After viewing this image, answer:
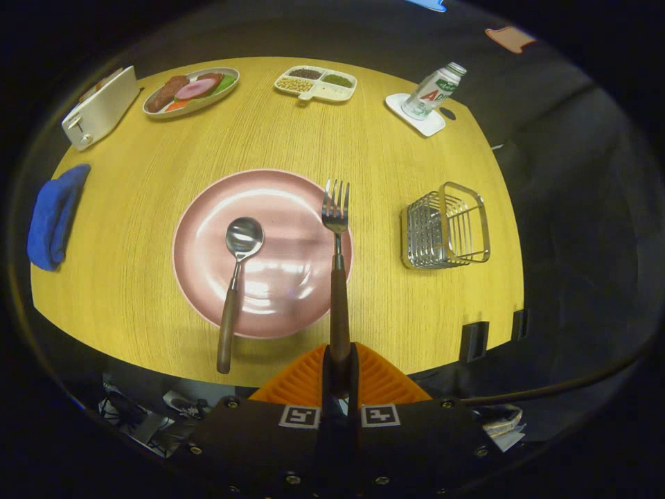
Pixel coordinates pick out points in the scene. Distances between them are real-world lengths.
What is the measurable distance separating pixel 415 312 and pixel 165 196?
381 mm

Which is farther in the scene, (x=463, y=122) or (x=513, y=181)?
(x=513, y=181)

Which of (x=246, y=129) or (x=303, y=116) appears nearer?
(x=246, y=129)

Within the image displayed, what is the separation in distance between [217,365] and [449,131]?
0.662 m

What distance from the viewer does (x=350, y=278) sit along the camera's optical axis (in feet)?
0.899

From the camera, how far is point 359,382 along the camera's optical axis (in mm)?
88

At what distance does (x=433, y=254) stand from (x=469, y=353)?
8.04 inches

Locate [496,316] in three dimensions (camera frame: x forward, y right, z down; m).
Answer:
(0.328, 0.307, 0.141)

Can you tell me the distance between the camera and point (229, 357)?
174 mm

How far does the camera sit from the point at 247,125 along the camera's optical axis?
292mm

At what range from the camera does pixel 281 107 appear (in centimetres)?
32.1

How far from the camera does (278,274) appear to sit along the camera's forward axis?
245mm

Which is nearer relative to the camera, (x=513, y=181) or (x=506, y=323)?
(x=506, y=323)

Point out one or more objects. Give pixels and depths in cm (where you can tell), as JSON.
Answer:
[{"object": "divided tray", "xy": [316, 83]}, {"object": "blue cloth", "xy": [54, 215]}, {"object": "fork", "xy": [337, 229]}, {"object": "pink plate", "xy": [207, 208], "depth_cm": 23.0}, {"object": "white toaster", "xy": [98, 107]}, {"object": "spoon", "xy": [236, 276], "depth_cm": 22.1}]

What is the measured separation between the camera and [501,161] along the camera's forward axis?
662 mm

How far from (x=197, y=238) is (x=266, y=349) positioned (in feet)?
0.534

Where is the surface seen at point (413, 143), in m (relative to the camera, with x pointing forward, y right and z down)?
(0.376, 0.153, -0.239)

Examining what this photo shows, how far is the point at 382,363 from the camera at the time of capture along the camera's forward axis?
0.104m
